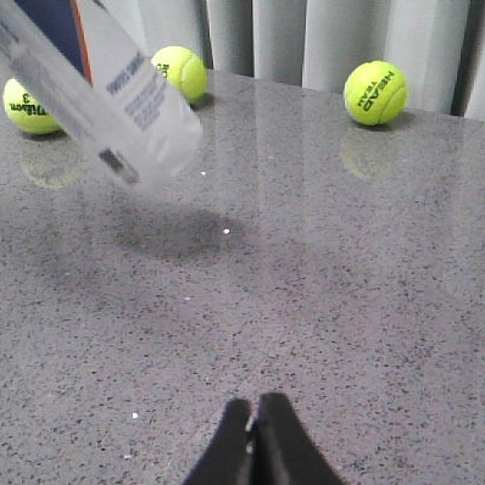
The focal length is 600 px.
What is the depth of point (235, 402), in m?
0.11
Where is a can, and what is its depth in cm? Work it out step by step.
Location: (102, 102)
Edge pixels: (40, 103), (120, 26)
Size in the image = √((120 − 40)² + (103 − 26)²) = 111 px
Actual size ≈ 6.9 cm
Distance = focal length × actual size / size in the image = 600 × 6.9 / 111 = 37.3 cm
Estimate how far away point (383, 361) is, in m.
0.37
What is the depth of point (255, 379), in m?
0.36
